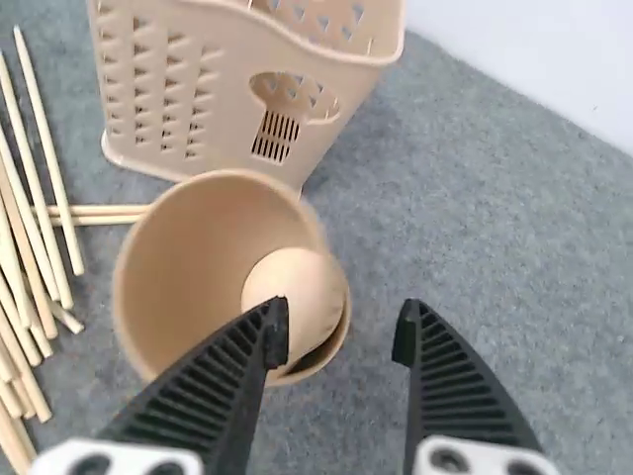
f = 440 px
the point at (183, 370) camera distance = 0.10 m
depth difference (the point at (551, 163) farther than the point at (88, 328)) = 0.22 m
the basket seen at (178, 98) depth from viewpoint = 0.24 m
